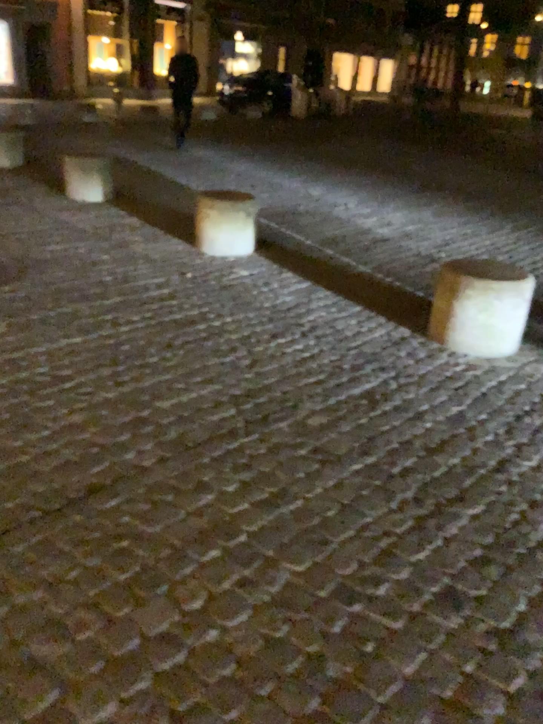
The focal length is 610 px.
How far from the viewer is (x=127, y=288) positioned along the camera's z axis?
12.9 ft

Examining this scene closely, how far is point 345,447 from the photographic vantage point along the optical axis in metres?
2.40

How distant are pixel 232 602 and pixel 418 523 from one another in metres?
0.70

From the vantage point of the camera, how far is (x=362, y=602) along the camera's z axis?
1.68 metres

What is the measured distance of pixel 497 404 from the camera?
2877 mm

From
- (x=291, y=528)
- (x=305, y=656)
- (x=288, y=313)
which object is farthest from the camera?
(x=288, y=313)

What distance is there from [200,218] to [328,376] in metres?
2.35

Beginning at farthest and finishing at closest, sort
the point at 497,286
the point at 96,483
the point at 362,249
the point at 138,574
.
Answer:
the point at 362,249, the point at 497,286, the point at 96,483, the point at 138,574

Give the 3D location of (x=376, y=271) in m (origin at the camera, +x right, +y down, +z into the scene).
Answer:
(0.81, -0.63, 4.64)

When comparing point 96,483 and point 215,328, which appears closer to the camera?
point 96,483

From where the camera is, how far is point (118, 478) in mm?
2113

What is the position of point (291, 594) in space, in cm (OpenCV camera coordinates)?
(6, 67, 170)

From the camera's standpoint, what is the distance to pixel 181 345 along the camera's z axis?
3191 mm

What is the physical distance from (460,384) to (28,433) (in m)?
2.01

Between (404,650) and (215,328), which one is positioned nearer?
(404,650)

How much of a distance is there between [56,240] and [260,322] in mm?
2211

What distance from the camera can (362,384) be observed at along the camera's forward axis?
2924 mm

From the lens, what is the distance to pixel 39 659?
4.82 ft

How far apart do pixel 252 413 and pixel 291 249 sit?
8.48ft

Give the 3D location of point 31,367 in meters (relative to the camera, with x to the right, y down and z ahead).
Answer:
(-1.11, 0.06, 2.82)

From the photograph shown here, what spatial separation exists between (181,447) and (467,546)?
1070 millimetres

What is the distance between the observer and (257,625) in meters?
1.59

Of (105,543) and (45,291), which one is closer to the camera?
(105,543)
